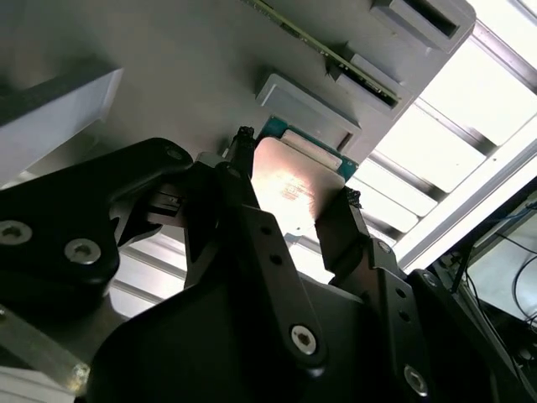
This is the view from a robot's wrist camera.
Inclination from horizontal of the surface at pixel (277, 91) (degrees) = 4 deg
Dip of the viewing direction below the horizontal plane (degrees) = 55 deg
